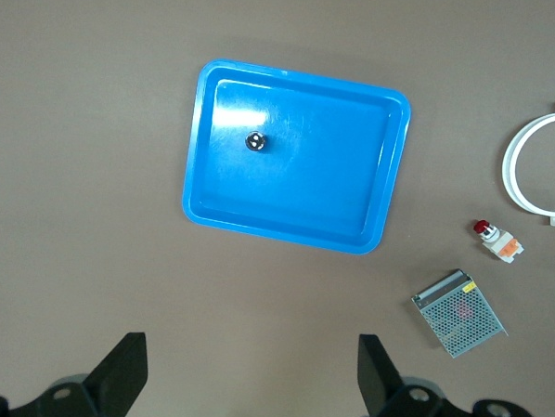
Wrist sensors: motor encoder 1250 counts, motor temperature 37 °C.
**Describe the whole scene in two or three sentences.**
A shallow blue tray with a small round black and silver part inside sits on a plain grey-brown surface. To its right are a white curved piece cut off by the photo's edge, a small white part with a red top and an orange patch, and a metal box with a perforated cover. Two dark mechanical parts reach in from the bottom edge.

**Who's farther from the camera here, the point @ (255, 139) or the spot at pixel (65, 357)?**
The spot at pixel (65, 357)

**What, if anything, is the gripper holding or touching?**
Nothing

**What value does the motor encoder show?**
1250 counts

